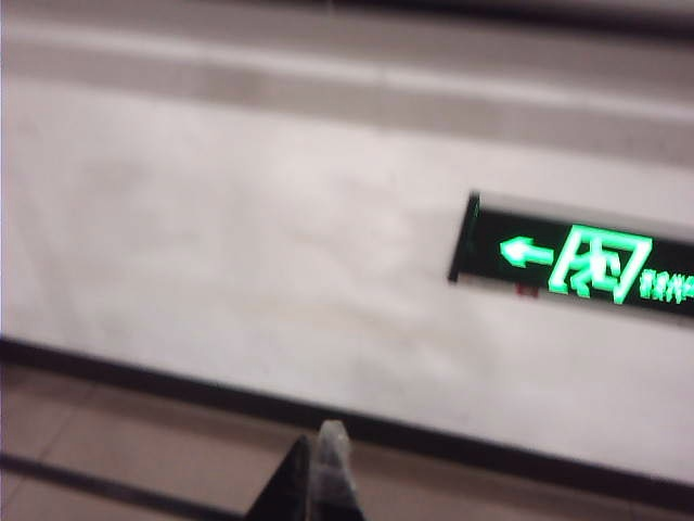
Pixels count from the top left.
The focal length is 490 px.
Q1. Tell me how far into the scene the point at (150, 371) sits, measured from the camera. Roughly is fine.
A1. 104 cm

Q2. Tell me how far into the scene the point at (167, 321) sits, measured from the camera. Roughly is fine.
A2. 92 cm

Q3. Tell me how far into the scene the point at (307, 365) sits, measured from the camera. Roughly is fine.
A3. 91 cm

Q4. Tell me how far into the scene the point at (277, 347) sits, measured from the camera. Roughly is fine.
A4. 90 cm

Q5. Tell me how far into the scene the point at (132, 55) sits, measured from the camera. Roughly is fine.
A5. 60 cm

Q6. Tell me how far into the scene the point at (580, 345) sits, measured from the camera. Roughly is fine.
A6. 74 cm

